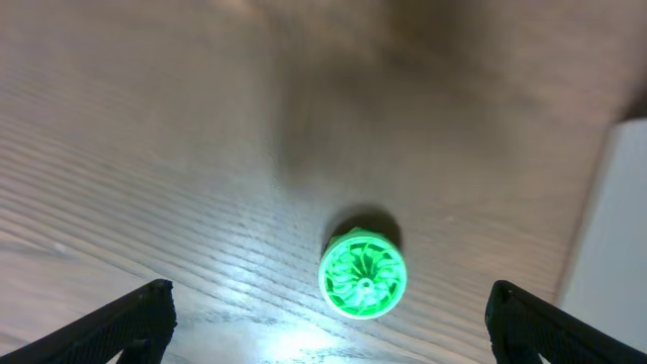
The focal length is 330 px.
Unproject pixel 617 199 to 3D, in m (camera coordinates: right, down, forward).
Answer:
(0.175, 0.010, 0.195)

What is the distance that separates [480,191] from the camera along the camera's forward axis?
0.21 metres

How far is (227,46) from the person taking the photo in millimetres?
201

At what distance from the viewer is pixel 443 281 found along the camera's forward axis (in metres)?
0.22

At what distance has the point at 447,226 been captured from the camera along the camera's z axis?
21.5 centimetres

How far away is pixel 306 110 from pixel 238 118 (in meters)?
0.04

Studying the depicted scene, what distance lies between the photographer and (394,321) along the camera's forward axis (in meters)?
0.22

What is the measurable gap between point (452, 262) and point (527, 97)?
0.12 meters

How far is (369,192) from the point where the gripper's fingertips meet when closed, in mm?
123

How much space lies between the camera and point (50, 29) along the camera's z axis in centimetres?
19.7

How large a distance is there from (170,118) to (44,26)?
0.09m

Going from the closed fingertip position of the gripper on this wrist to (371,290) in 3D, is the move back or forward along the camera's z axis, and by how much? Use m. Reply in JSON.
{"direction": "forward", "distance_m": 0.093}

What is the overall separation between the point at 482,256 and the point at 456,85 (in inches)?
4.45

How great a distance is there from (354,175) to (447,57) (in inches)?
3.70

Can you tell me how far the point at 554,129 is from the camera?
0.21 metres

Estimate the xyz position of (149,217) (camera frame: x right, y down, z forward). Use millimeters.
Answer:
(-114, 23, 210)

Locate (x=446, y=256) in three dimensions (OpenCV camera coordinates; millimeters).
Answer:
(80, 49, 217)

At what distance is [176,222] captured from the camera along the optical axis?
0.21 m

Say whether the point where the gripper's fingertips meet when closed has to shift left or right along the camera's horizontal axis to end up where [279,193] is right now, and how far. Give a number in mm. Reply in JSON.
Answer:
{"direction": "left", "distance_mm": 29}

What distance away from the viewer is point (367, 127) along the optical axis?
207mm

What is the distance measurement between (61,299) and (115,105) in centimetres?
13.3

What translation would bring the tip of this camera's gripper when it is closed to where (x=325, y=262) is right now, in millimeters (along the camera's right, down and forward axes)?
(0, 13, 97)
